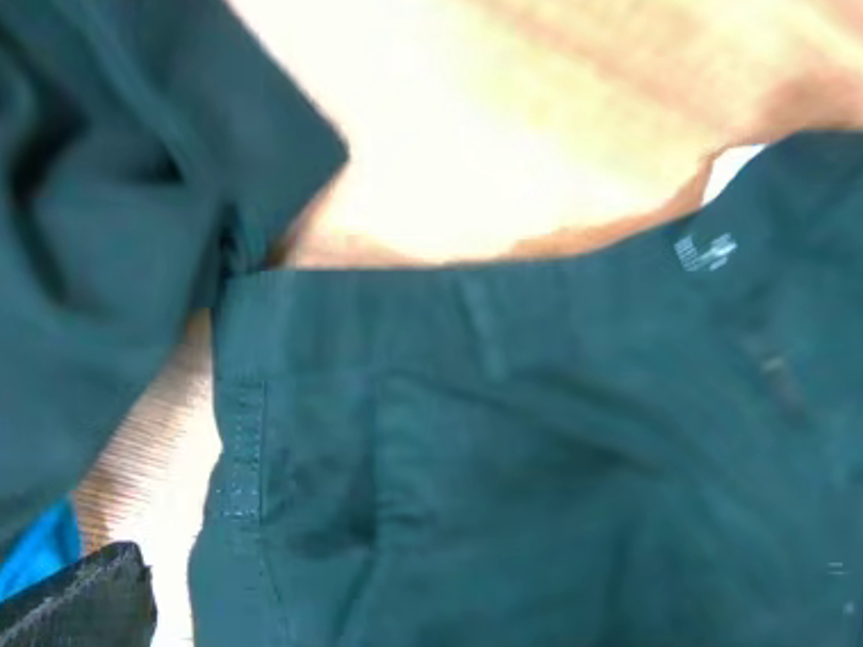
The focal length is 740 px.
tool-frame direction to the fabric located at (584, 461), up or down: down
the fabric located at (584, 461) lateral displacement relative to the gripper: 32 mm to the right
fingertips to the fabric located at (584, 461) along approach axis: 206 mm
